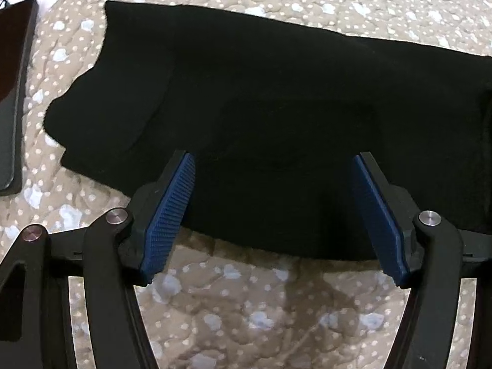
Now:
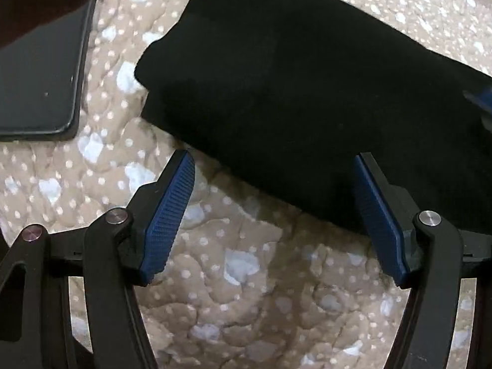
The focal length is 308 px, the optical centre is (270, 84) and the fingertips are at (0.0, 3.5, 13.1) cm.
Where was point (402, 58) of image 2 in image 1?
[314, 59]
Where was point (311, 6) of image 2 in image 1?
[192, 30]
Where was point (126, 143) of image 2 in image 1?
[57, 189]
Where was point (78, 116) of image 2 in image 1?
[20, 173]
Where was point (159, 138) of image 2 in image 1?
[82, 181]
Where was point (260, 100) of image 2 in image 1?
[144, 136]
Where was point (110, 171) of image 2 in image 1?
[50, 214]
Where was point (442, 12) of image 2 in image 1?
out of view
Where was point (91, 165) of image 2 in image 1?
[36, 211]
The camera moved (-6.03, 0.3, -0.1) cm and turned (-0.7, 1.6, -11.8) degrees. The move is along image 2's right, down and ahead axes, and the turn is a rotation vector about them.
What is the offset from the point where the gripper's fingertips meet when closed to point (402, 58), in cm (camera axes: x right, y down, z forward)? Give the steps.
Same point in image 1: (314, 59)
Lens distortion: too large to triangulate
Depth: about 18.2 cm
Right of the camera: about 8.3 cm
Down from the camera: about -1.7 cm
From the fingertips = (right, down, depth) - fingertips = (8.3, -1.7, 18.2) - (0.0, 3.5, 13.1) = (8.3, -5.2, 5.1) cm
Between the fingers? no
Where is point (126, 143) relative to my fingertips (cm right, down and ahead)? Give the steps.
Same point in image 1: (57, 189)
Lens distortion: too large to triangulate
Depth: about 12.5 cm
Right of the camera: about -6.5 cm
Down from the camera: about 2.7 cm
From the fingertips = (right, down, depth) - fingertips = (-6.5, 2.7, 12.5) - (0.0, 3.5, 13.1) = (-6.5, -0.8, -0.6) cm
Between the fingers? no
